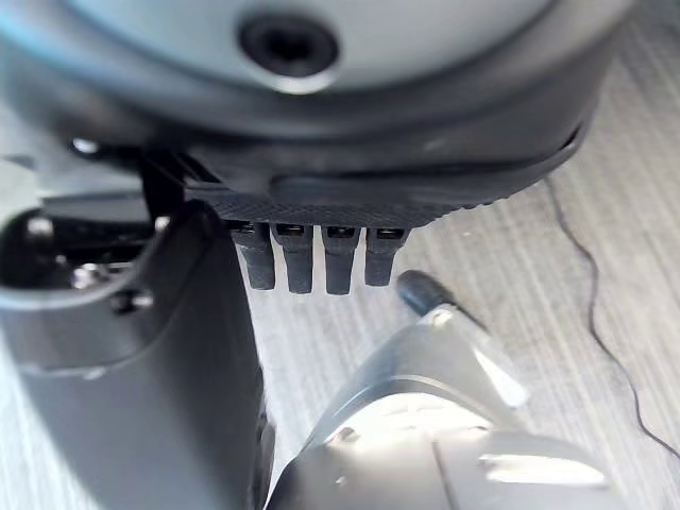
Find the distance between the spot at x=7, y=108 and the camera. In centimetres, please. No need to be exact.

4

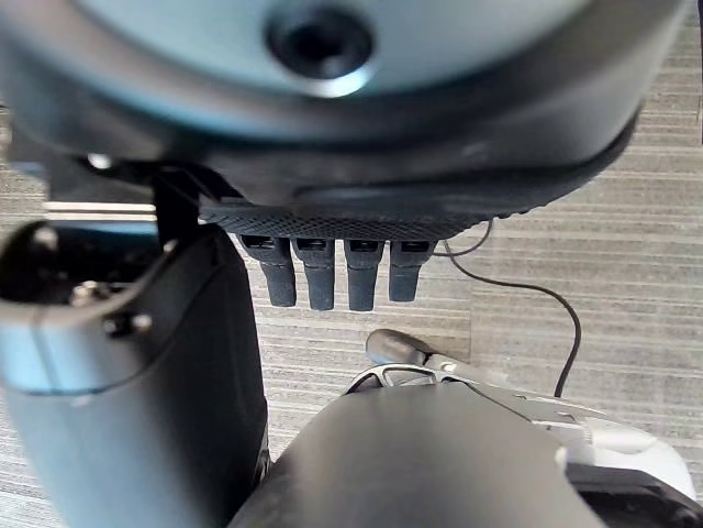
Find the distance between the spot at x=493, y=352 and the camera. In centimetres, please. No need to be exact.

62

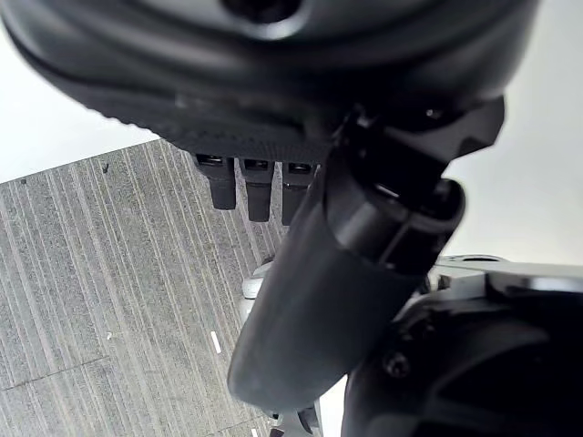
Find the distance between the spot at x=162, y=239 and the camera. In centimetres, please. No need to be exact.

60

